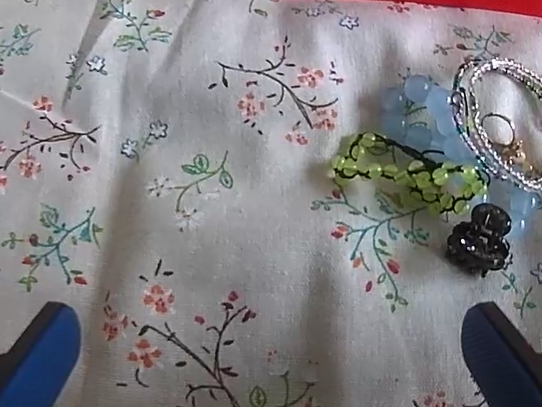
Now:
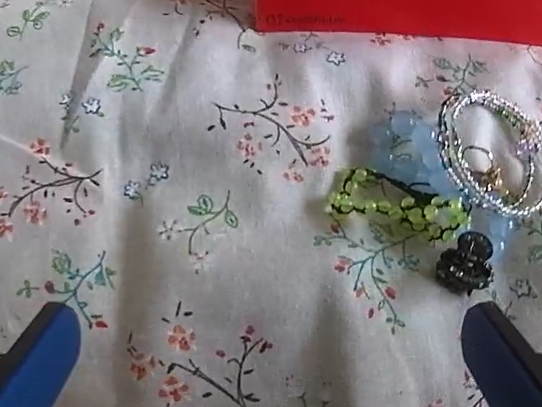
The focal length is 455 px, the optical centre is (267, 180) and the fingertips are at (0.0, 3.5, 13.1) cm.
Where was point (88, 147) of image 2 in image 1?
[89, 104]
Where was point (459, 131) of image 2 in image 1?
[478, 97]
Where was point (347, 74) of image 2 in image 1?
[361, 38]
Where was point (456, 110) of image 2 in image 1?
[474, 75]
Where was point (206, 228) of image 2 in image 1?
[199, 187]
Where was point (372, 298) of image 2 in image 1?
[371, 270]
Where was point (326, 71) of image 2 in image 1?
[338, 34]
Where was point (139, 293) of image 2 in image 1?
[121, 251]
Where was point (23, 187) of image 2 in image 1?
[22, 142]
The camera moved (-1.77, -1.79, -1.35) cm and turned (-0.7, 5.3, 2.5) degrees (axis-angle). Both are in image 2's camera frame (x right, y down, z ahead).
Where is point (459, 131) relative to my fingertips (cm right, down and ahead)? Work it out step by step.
In image 1: (478, 97)
Lens distortion: too large to triangulate
Depth: about 20.1 cm
Right of the camera: about 9.1 cm
Down from the camera: about -2.3 cm
From the fingertips = (right, down, depth) - fingertips = (9.1, -2.3, 20.1) - (0.0, 3.5, 13.1) = (9.1, -5.8, 7.0) cm
Between the fingers? no
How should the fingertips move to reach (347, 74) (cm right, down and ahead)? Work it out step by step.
In image 1: (361, 38)
Lens distortion: too large to triangulate
Depth: about 21.7 cm
Right of the camera: about 4.0 cm
Down from the camera: about -5.2 cm
From the fingertips = (right, down, depth) - fingertips = (4.0, -5.2, 21.7) - (0.0, 3.5, 13.1) = (4.0, -8.7, 8.6) cm
Between the fingers? no
